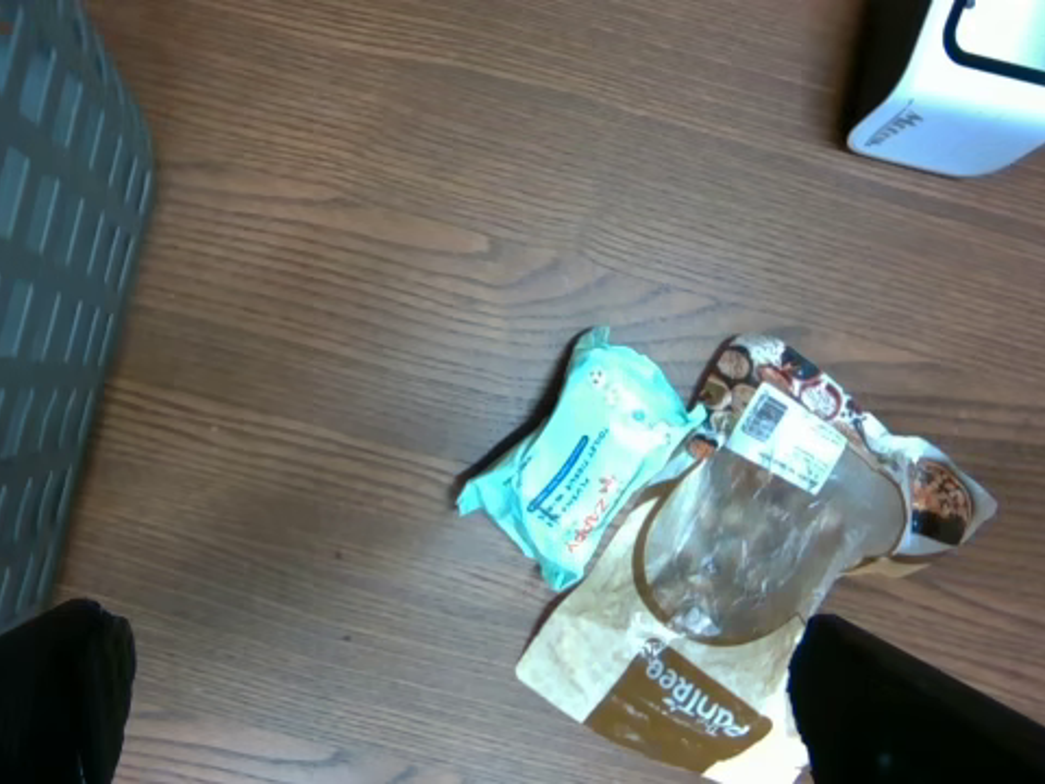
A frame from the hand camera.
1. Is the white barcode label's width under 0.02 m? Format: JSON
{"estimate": false}
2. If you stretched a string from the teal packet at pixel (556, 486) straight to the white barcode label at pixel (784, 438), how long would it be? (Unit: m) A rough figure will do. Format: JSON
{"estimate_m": 0.12}
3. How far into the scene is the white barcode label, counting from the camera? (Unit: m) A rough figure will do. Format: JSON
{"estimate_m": 0.36}
